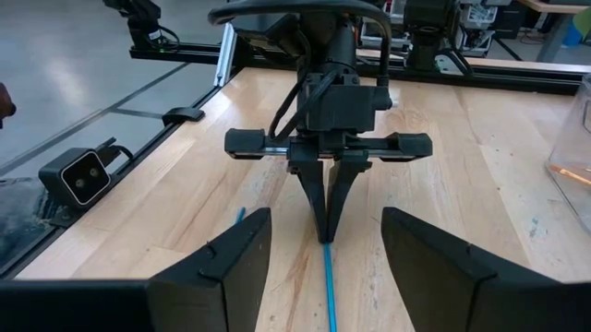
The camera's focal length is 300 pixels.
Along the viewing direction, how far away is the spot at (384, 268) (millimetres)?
253 mm

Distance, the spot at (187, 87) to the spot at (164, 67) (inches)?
25.8 in

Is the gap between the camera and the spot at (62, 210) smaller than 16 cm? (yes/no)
No

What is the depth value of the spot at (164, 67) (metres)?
3.151 m

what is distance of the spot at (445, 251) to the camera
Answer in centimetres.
7.0 cm

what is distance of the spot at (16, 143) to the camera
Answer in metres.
2.004 m

